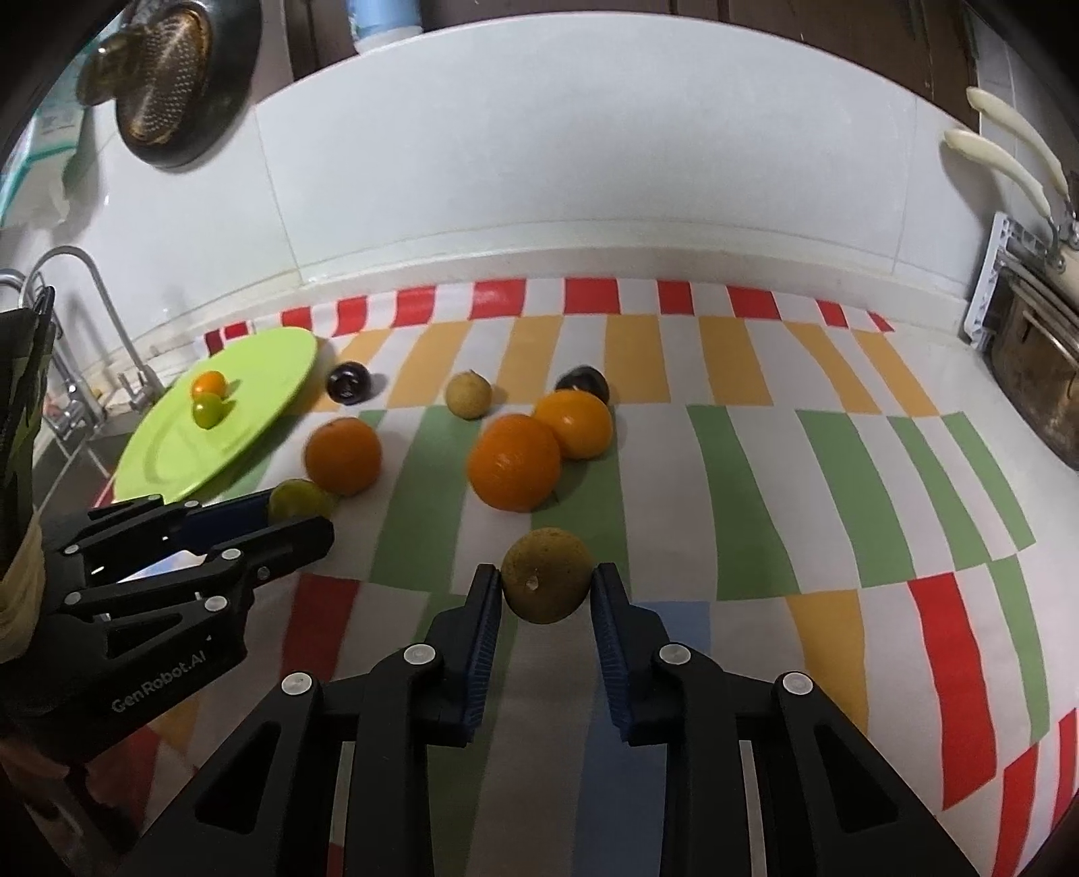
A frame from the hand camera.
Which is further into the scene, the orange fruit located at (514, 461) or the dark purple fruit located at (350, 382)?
The dark purple fruit.
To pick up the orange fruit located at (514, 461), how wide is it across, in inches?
1.4 inches.
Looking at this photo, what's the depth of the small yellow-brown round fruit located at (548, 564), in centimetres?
10.6 centimetres.
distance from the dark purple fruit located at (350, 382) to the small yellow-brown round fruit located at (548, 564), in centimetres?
19.3 centimetres.
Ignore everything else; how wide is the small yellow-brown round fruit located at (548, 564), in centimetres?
2.5 centimetres.
